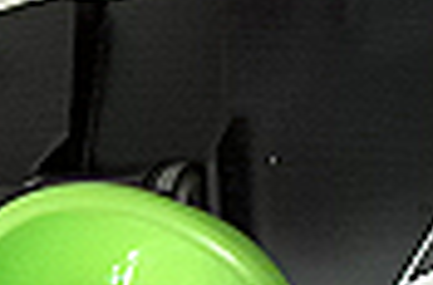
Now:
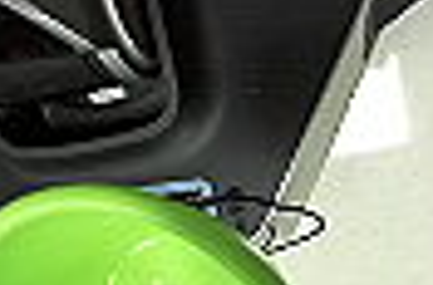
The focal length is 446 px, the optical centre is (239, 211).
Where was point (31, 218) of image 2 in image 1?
moved
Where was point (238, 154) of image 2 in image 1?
out of view
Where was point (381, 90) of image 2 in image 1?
out of view
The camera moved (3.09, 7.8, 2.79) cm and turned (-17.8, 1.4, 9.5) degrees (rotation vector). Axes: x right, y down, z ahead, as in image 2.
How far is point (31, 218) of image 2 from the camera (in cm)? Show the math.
In image 1: it moved, so can't triangulate
Depth ≈ 14.8 cm
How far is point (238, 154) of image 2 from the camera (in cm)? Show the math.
In image 1: out of view, so can't triangulate
Depth ≈ 39.6 cm
